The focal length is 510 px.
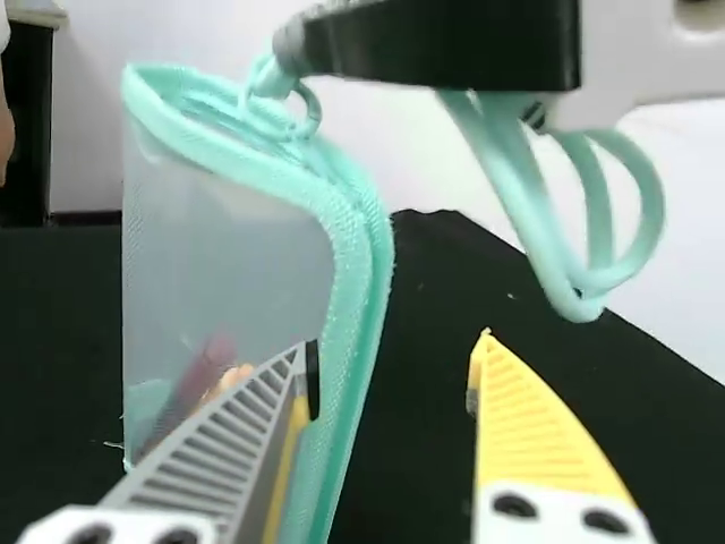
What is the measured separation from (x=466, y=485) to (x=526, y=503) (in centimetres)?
29.1

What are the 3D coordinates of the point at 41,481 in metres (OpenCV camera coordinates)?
(-0.154, 0.108, 0.256)

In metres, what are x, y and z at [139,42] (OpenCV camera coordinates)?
(-0.492, -0.519, 1.210)

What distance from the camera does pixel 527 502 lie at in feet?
0.242

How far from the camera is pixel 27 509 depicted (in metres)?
0.243

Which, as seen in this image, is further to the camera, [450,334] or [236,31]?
[236,31]

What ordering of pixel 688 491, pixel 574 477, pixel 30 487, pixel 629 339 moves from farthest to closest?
pixel 629 339, pixel 688 491, pixel 30 487, pixel 574 477

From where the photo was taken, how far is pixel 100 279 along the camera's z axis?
0.402 m

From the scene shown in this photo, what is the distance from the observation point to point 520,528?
0.223 feet

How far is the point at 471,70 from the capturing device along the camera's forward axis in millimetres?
101

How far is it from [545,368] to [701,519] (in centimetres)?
16.0

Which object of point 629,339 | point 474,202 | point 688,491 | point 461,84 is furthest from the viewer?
point 474,202

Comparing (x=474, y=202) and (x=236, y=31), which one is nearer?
(x=474, y=202)

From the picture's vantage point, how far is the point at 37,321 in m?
0.347

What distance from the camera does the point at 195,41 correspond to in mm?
1170

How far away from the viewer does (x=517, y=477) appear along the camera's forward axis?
0.271 feet

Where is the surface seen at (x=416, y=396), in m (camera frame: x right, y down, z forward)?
(0.051, 0.101, 0.398)

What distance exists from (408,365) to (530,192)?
12.74 inches

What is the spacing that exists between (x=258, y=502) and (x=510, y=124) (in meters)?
0.095

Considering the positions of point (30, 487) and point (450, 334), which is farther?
point (450, 334)

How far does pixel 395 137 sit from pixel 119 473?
2.295 feet

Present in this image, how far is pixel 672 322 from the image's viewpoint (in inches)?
24.58

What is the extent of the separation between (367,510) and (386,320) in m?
0.200
